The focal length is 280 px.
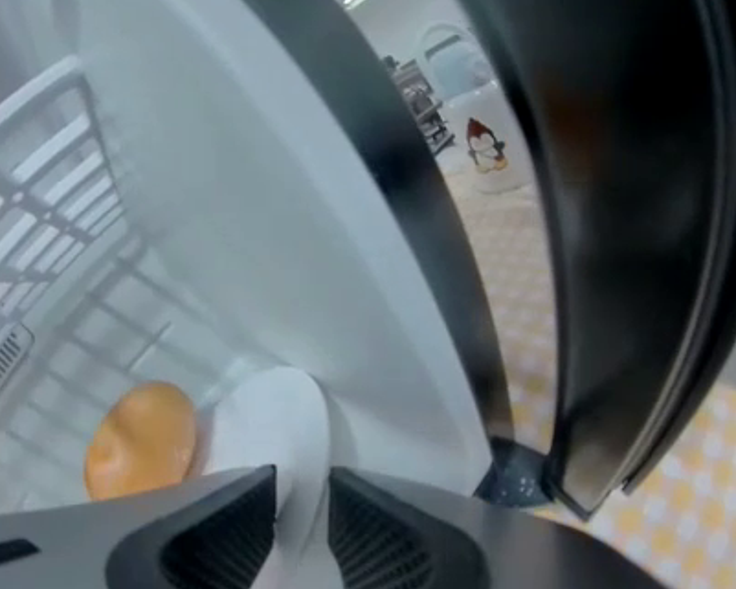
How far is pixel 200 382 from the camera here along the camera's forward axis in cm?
19.6

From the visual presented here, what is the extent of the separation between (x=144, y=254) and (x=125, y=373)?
97mm

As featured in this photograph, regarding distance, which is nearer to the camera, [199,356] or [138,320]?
[138,320]

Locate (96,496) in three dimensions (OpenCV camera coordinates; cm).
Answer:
(-14.2, 10.9, 8.0)

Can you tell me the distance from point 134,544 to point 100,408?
195 mm

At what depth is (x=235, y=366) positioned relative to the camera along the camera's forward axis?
212 mm

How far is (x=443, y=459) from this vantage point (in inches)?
4.21

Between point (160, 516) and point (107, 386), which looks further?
point (107, 386)

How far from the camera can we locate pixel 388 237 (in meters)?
0.050

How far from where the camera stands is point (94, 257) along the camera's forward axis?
0.140m

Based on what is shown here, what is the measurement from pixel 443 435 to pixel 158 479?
14.2 cm

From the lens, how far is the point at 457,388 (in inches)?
2.81

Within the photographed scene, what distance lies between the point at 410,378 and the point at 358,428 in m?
0.067

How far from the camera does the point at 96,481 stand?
82 mm

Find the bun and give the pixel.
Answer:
[144,437]

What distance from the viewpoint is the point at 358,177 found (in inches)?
1.77

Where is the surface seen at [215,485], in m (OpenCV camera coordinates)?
(-0.048, 0.063, 0.069)

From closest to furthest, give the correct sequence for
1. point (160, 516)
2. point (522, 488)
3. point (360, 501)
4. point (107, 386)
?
point (160, 516)
point (360, 501)
point (522, 488)
point (107, 386)
